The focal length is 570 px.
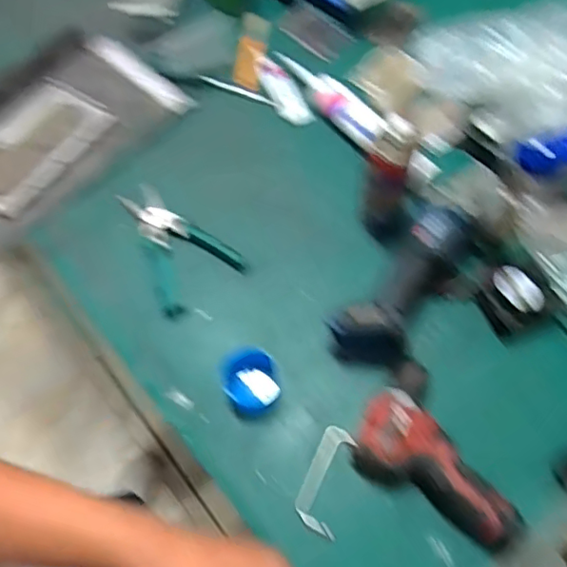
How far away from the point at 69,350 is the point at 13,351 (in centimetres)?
16.0

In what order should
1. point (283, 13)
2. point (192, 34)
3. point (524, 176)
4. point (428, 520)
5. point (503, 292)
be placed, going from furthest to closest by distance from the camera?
point (283, 13), point (192, 34), point (524, 176), point (503, 292), point (428, 520)

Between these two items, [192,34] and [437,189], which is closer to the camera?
[437,189]

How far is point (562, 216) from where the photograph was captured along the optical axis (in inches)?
31.13

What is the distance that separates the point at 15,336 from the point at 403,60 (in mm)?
1345

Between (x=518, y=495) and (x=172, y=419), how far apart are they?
16.37 inches

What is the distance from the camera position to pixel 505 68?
85.8cm

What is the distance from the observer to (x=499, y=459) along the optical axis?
683 millimetres

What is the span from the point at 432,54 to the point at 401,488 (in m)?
0.702

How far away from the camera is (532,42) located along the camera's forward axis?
2.874 ft

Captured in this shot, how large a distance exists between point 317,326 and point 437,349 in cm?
15.7

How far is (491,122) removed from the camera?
829 mm

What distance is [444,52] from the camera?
95.6 centimetres

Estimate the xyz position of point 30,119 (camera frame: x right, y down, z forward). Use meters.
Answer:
(-0.404, -0.262, 0.917)

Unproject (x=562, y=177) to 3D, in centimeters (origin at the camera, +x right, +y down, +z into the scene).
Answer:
(37.6, -14.3, 77.2)

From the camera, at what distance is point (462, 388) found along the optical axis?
725 millimetres

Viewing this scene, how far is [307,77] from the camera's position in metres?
0.892

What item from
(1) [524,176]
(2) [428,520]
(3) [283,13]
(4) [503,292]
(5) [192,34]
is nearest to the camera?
(2) [428,520]

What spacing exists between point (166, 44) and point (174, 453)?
0.938m

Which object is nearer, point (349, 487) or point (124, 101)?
point (349, 487)

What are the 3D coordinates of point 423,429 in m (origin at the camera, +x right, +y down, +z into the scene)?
(0.159, 0.165, 0.648)

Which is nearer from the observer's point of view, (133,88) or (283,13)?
(133,88)

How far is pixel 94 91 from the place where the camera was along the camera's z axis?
3.045 feet
